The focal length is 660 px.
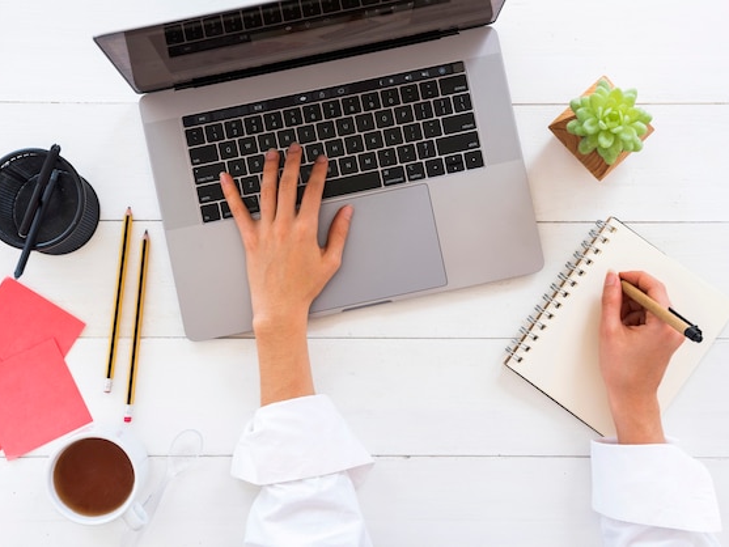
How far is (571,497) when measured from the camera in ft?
2.64

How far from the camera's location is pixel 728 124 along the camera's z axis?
2.72 feet

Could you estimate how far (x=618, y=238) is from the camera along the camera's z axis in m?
0.80

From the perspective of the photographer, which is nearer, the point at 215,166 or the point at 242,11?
the point at 242,11

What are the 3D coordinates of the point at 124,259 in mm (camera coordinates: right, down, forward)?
(-292, -17, 800)

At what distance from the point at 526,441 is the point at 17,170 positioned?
0.68 meters

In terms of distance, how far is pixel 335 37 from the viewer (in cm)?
73

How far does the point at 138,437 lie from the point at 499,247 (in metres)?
0.49

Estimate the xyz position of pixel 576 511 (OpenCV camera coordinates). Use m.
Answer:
(0.26, 0.29, 0.80)

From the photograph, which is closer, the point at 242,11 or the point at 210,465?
the point at 242,11

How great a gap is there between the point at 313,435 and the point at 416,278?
22cm

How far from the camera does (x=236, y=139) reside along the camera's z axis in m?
0.76

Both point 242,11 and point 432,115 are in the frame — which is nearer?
point 242,11

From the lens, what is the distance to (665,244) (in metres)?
0.82

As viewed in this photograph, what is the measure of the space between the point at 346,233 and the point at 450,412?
0.25 m

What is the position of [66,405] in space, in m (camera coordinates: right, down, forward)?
(-0.36, 0.16, 0.80)

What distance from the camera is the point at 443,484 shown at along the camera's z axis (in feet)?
2.64

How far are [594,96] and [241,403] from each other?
0.54 m

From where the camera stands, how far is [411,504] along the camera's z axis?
804 millimetres

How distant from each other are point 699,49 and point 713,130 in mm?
103

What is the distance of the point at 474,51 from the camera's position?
0.76 metres
